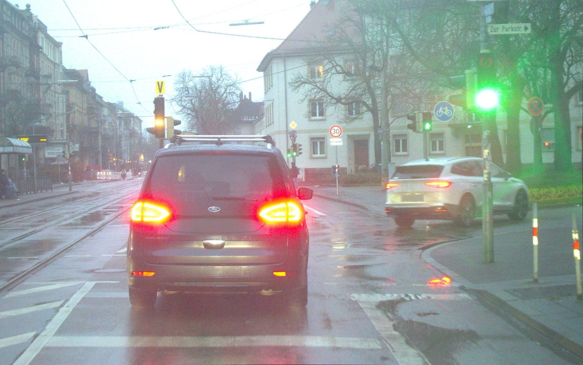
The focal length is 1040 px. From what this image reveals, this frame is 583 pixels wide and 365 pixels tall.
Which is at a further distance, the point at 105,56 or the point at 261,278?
the point at 105,56

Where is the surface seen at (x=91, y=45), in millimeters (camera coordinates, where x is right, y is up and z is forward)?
(-5257, 3497, 27596)

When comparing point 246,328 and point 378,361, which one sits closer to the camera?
point 378,361

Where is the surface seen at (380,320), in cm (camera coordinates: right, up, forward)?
(91, -140, 1037)

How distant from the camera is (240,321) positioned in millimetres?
9660

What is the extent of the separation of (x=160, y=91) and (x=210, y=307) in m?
18.8

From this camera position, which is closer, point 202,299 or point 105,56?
point 202,299

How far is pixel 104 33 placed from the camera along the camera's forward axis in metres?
27.5

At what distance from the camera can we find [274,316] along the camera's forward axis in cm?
1003

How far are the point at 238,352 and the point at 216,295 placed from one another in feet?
1.99

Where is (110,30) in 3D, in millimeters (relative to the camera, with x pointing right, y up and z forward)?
(-4723, 3889, 27465)

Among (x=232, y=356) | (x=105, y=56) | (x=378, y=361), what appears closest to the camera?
(x=378, y=361)

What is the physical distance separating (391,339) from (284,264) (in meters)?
1.21

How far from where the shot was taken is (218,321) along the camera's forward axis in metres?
9.70

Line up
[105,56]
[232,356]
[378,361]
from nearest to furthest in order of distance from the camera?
[378,361], [232,356], [105,56]

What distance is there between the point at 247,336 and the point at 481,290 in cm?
428

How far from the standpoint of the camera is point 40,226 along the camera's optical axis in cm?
2672

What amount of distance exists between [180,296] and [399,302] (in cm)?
290

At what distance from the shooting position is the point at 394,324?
33.3 ft

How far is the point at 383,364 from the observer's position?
8117 millimetres

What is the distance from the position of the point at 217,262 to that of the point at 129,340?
1104 millimetres

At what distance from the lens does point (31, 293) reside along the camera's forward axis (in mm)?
12191

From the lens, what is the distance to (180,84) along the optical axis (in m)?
28.1
